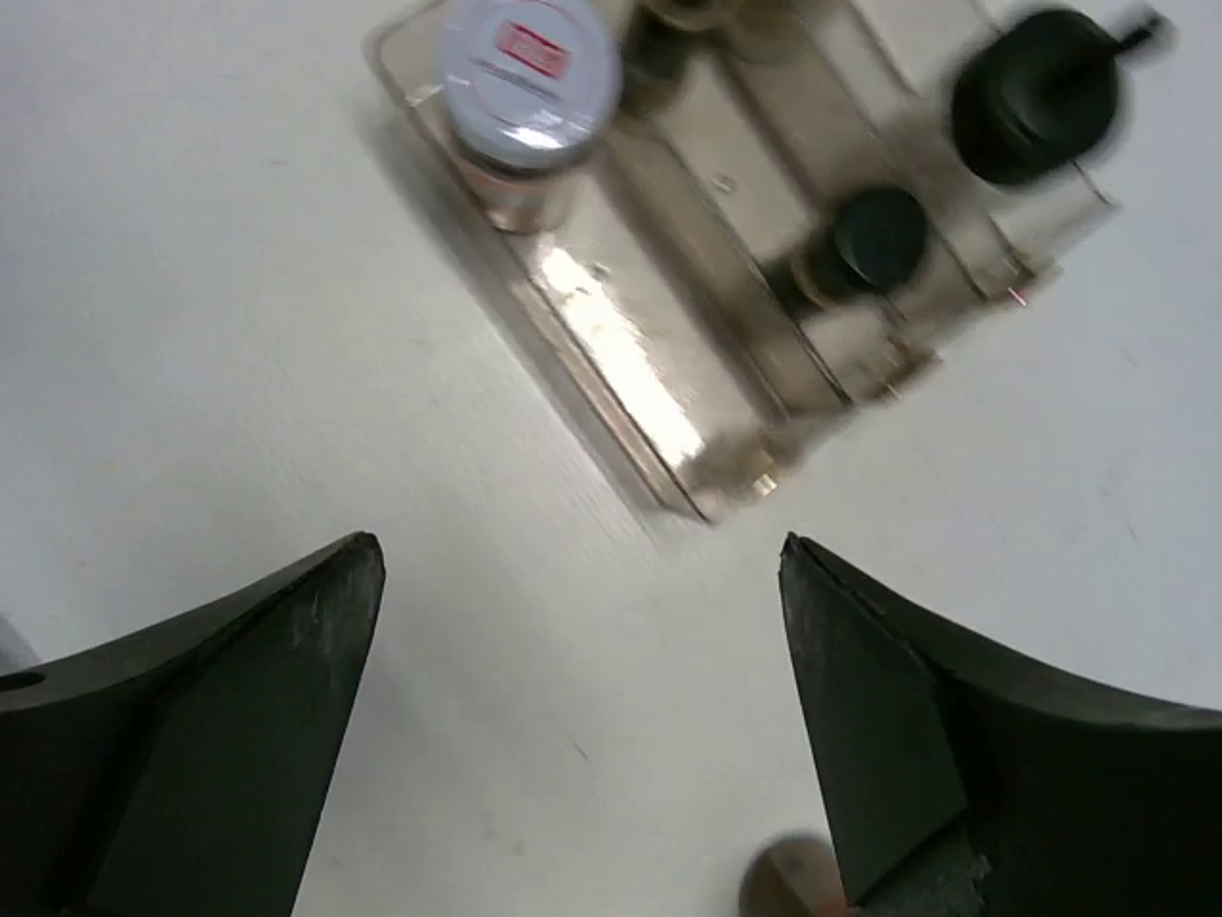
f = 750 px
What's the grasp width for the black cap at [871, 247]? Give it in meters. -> 0.035 m wide.
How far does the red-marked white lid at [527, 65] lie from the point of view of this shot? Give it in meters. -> 0.251 m from the camera.
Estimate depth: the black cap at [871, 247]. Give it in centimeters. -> That's 26.4 cm.
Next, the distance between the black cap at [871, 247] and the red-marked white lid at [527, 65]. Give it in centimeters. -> About 13.4 cm, straight-line.
